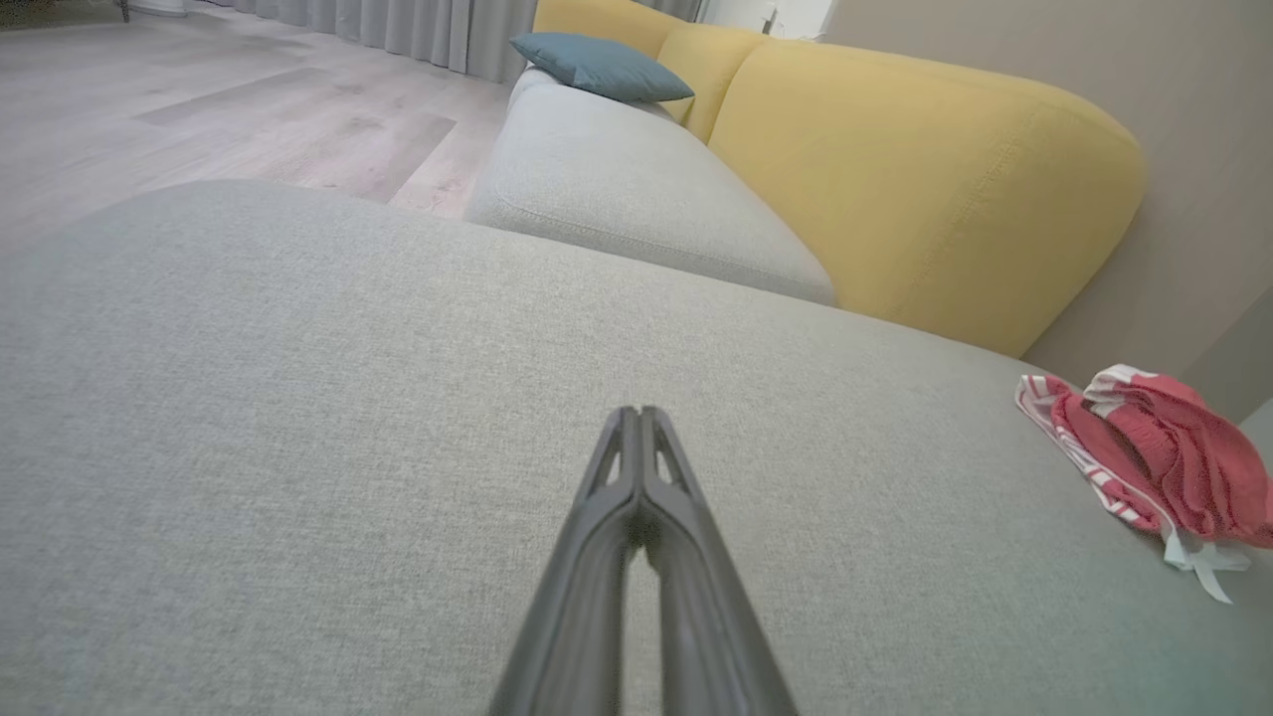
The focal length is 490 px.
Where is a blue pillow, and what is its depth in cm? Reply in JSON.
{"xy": [599, 66], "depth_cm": 151.1}
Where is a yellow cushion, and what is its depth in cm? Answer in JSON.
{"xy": [948, 175], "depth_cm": 64.4}
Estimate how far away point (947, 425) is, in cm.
36.7
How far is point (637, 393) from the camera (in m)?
0.286
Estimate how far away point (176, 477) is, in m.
0.175
